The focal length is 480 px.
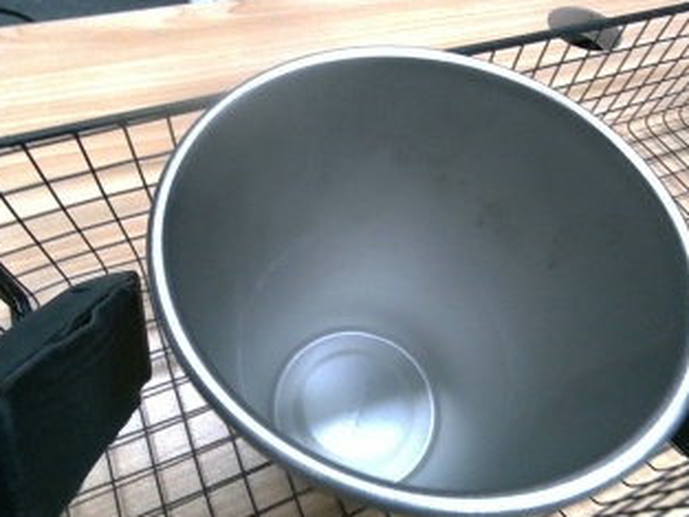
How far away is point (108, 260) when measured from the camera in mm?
192

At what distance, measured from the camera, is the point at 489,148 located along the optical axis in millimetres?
106

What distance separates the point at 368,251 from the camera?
0.138m

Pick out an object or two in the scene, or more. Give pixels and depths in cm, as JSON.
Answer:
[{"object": "steel cup", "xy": [428, 269], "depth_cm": 13.7}]

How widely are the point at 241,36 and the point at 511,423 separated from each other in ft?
0.856

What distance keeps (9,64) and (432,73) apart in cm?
25.3

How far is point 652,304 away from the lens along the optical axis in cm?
8.1

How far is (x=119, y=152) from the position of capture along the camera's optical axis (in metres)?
0.224

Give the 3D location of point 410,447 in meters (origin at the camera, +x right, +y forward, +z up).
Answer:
(0.021, 0.152, -0.060)

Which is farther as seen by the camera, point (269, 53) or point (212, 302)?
point (269, 53)

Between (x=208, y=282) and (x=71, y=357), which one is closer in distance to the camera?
(x=71, y=357)

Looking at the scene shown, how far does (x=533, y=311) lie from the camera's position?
0.364 ft

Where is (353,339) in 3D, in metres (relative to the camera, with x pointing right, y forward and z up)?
(0.003, 0.167, -0.028)

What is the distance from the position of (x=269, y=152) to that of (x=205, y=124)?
0.77 inches

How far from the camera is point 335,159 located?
0.367 ft

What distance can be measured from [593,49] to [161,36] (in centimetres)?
26.9

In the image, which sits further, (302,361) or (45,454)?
(302,361)

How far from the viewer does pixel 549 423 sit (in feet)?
0.295
